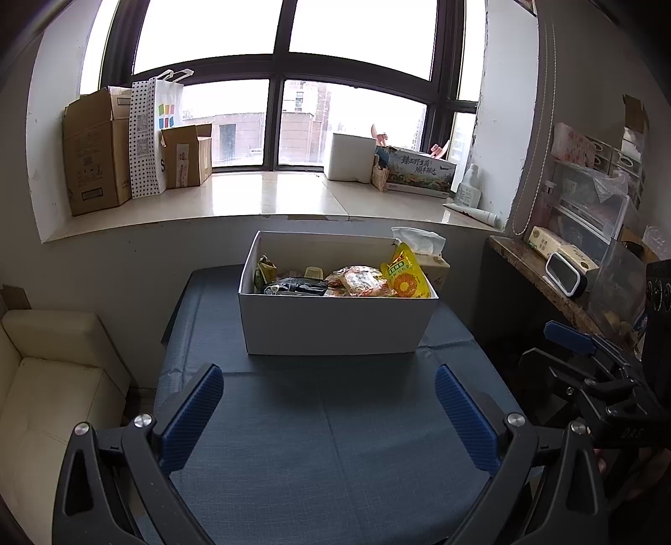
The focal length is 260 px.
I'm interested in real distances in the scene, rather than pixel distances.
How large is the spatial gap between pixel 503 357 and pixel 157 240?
1414mm

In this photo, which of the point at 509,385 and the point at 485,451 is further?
the point at 509,385

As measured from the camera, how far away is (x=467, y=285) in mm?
799

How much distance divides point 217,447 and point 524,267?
0.78 m

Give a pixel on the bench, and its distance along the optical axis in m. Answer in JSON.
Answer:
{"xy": [336, 440], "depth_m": 0.290}

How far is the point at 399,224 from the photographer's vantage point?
0.62 m

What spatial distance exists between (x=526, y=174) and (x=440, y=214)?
342mm

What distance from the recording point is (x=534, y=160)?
1.776ft

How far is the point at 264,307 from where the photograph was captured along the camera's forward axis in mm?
333

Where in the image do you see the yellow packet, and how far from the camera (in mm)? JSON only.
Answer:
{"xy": [405, 279], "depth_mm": 438}

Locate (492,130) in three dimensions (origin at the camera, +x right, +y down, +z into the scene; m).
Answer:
(0.577, -0.571, 0.650)

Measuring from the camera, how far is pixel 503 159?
0.65m

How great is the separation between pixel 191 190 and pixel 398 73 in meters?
0.95

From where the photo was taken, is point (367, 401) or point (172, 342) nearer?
point (367, 401)

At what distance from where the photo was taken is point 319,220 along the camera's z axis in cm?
56.9

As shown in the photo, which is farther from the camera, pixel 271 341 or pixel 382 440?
pixel 271 341

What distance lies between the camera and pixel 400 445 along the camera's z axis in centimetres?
28.9

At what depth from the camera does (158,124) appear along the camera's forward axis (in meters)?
0.56

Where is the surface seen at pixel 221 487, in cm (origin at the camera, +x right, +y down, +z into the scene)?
(-12.7, 23.0, 21.4)
